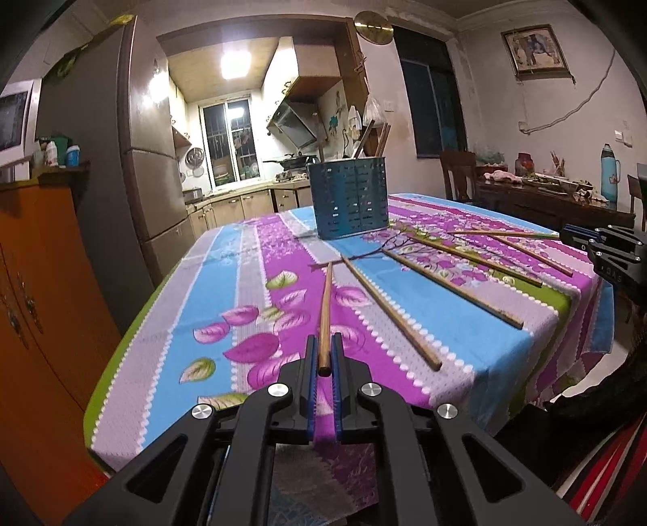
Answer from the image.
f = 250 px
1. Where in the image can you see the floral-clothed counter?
(170, 324)
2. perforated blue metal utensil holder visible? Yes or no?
Yes.
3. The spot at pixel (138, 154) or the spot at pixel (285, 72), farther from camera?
spot at pixel (285, 72)
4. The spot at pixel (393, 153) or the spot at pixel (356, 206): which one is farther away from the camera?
spot at pixel (393, 153)
